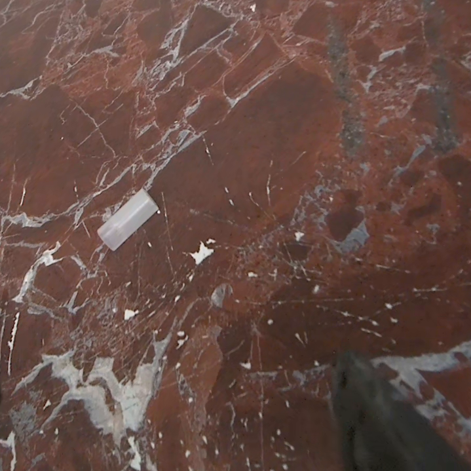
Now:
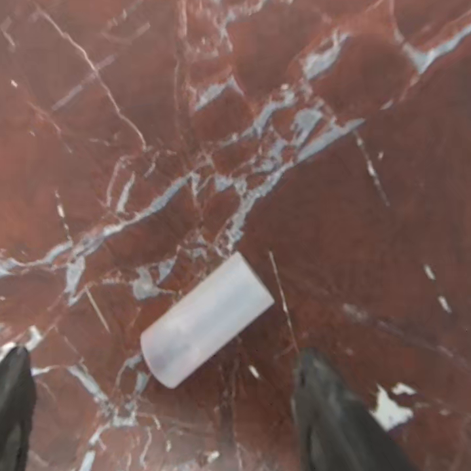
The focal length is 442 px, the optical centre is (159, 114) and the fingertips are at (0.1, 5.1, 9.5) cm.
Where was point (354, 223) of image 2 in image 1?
[198, 174]
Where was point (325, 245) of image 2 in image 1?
[185, 185]
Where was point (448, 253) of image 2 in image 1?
[235, 180]
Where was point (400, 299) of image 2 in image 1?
[213, 203]
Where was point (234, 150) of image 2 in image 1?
[151, 151]
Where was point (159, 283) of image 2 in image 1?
[114, 213]
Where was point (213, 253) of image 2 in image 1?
[137, 196]
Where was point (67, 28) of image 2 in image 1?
[87, 111]
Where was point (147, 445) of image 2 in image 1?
[100, 284]
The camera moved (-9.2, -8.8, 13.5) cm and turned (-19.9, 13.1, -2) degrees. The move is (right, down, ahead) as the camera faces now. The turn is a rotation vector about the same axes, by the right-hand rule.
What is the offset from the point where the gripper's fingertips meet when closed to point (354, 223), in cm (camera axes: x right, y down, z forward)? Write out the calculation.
In image 1: (198, 174)
Lens distortion: small
With the camera's turn undone = (198, 174) rotated by (19.9, -13.1, 2) degrees = (96, 17)
Disparity in x = 96 − 354 = -258 px
Pixels from centre = 96 − 159 = -63 px
Depth = (focal length × move right − pixels from centre × move ahead) ÷ disparity = (442 × (-9.2) − (-63) × 13.5) ÷ (-258) = (-4066.4 − (-850.5)) ÷ (-258) = -3215.9 ÷ (-258) = 12.5 cm
Right of the camera ≈ 5.5 cm
Down from the camera ≈ 2.9 cm
Offset = (right, down, depth) − fingertips = (5.5, 2.9, 12.5) − (0.1, 5.1, 9.5) = (5.4, -2.2, 3.0) cm
Is that point where the fingertips would close? no
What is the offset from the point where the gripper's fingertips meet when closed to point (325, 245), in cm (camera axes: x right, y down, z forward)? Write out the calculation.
In image 1: (185, 185)
Lens distortion: small
With the camera's turn undone = (185, 185) rotated by (19.9, -13.1, 2) degrees = (82, 28)
Disparity in x = 82 − 325 = -243 px
Pixels from centre = 82 − 159 = -77 px
Depth = (focal length × move right − pixels from centre × move ahead) ÷ disparity = (442 × (-9.2) − (-77) × 13.5) ÷ (-243) = (-4066.4 − (-1039.5)) ÷ (-243) = -3026.9 ÷ (-243) = 12.5 cm
Right of the camera ≈ 4.7 cm
Down from the camera ≈ 3.5 cm
Offset = (right, down, depth) − fingertips = (4.7, 3.5, 12.5) − (0.1, 5.1, 9.5) = (4.6, -1.6, 3.0) cm
Is that point where the fingertips would close? no
